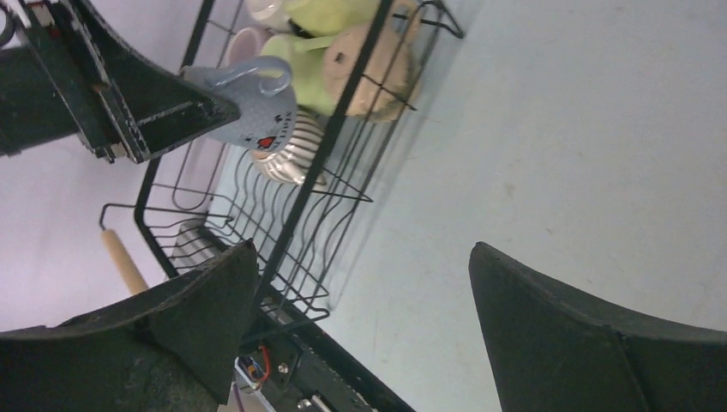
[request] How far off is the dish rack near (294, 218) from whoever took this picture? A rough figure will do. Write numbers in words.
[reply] Thirty-five centimetres
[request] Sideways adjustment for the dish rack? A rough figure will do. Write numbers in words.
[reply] Seven centimetres to the left
